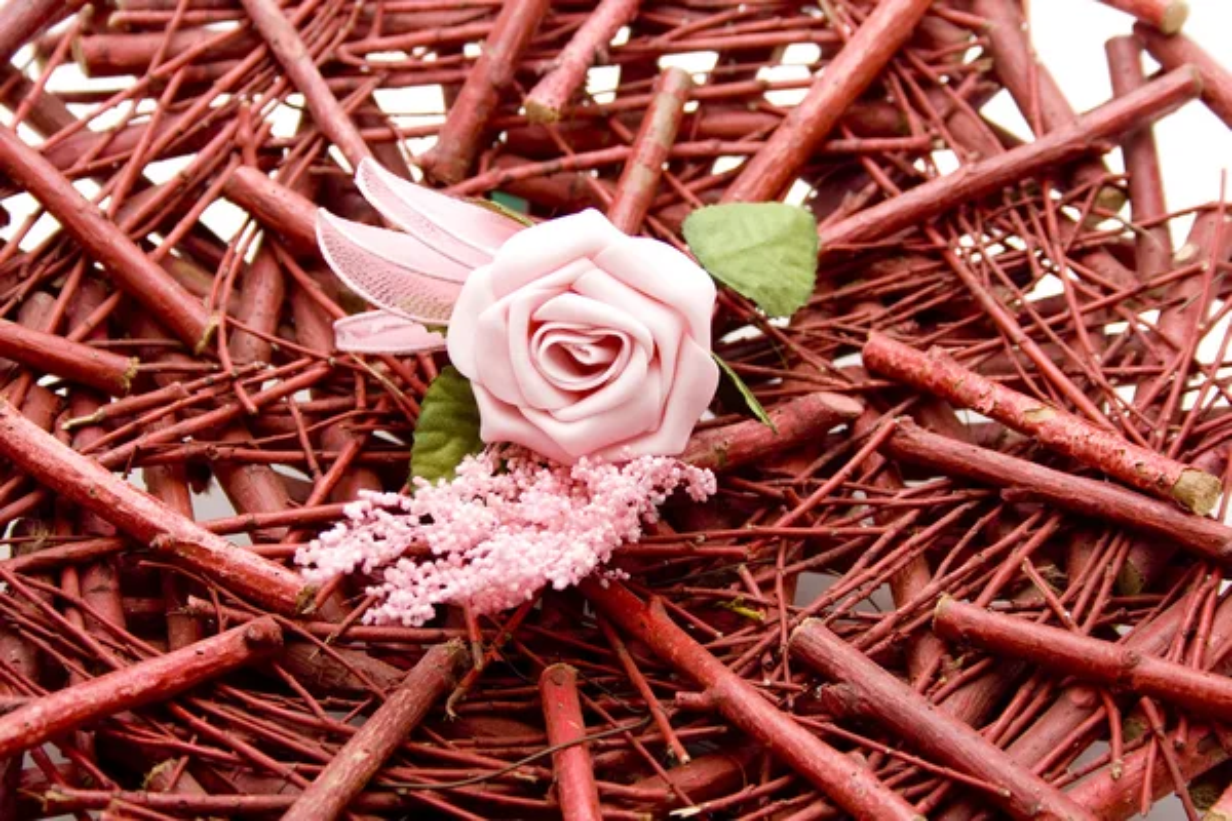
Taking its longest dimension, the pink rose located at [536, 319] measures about 8.3 centimetres.
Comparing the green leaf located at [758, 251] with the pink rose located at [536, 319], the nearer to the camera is the pink rose.
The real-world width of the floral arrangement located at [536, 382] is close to 8.6 centimetres.
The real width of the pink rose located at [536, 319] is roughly 4.8 centimetres.
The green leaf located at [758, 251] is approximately 2.2 centimetres in width.
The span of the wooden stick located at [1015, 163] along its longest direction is 9.7 centimetres.
